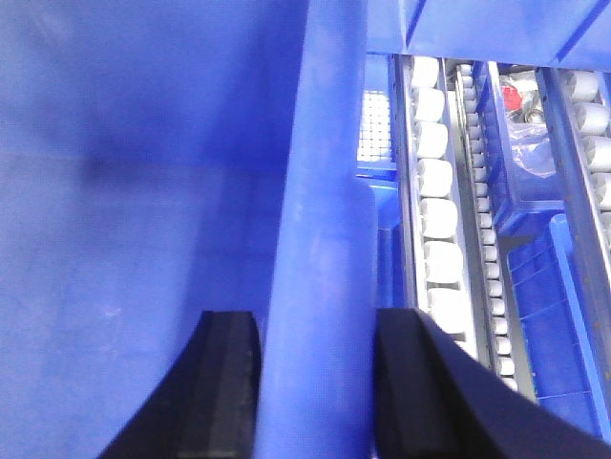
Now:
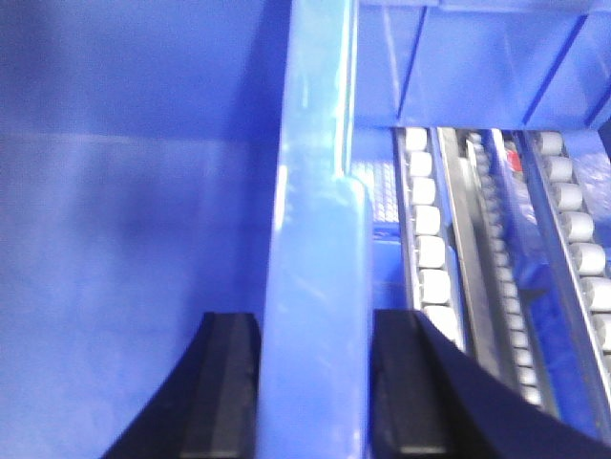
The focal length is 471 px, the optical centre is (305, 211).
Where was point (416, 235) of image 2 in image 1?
[422, 197]
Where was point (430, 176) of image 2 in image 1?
[440, 120]
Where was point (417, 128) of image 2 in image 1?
[427, 57]
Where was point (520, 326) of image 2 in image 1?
[496, 274]
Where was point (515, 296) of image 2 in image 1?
[493, 244]
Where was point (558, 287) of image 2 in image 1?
[582, 263]
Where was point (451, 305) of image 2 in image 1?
[460, 287]
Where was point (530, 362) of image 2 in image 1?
[503, 312]
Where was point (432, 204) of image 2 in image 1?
[443, 157]
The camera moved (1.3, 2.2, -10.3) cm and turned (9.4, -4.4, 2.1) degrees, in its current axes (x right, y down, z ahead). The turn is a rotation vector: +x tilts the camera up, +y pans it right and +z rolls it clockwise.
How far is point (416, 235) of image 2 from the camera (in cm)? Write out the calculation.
Same point in image 1: (422, 197)
Lens distortion: small
Without the rotation = (422, 197) rotated by (-9.4, 4.4, -2.1) degrees = (463, 270)
Shift in x = 463 - 416 = 47 px
Pixels from centre = 463 - 305 = 158 px
Depth = (focal length * move right - pixels from centre * move ahead) / shift = (471 * 1.3 - 158 * (-10.3)) / 47 = (612.3 - (-1627.4)) / 47 = 2239.7 / 47 = 47.7 cm
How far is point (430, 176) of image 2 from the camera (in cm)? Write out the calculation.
Same point in image 1: (440, 120)
Lens distortion: small
Without the rotation = (440, 120) rotated by (-9.4, 4.4, -2.1) degrees = (475, 192)
Shift in x = 475 - 430 = 45 px
Pixels from centre = 475 - 305 = 170 px
Depth = (focal length * move right - pixels from centre * move ahead) / shift = (471 * 1.3 - 170 * (-10.3)) / 45 = (612.3 - (-1751)) / 45 = 2363.3 / 45 = 52.5 cm
